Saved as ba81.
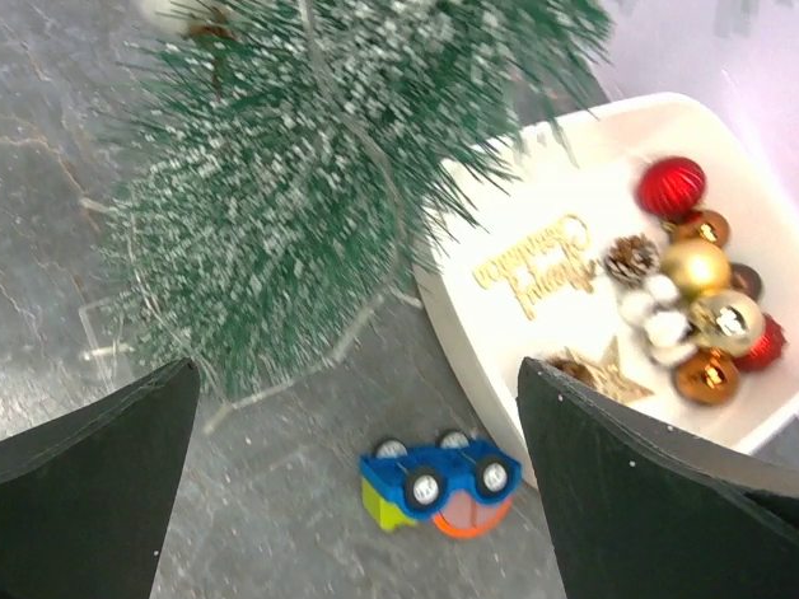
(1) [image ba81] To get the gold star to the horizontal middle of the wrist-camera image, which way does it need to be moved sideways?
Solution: left
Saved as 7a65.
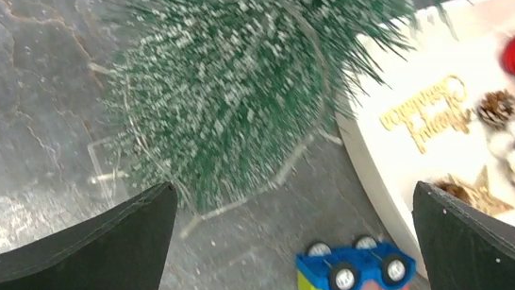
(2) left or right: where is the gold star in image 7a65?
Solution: right
